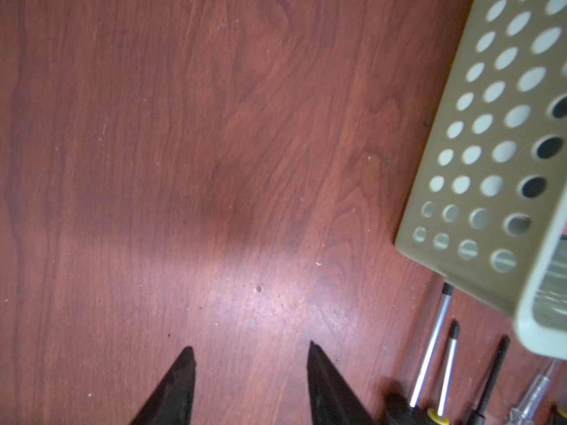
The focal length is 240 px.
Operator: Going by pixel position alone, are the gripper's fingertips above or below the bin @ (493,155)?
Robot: below
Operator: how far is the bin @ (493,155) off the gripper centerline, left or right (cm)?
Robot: right 11.2
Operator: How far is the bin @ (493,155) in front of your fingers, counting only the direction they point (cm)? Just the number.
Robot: 5.0
